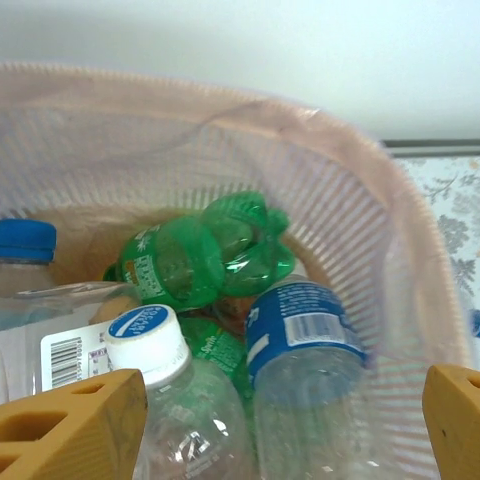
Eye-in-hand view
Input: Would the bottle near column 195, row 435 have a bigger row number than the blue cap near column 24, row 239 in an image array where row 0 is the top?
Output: yes
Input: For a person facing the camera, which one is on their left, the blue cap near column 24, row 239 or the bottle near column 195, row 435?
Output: the bottle
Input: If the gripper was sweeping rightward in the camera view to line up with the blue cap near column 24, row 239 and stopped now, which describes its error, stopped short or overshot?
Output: overshot
